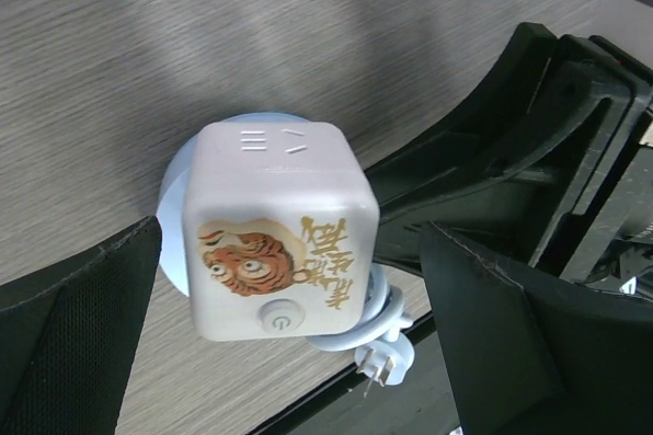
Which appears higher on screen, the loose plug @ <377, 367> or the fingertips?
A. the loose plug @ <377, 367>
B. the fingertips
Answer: B
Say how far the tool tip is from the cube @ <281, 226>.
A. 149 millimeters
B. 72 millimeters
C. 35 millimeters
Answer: C
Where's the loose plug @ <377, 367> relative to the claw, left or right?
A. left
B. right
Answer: B
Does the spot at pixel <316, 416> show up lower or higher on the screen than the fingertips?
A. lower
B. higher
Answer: A
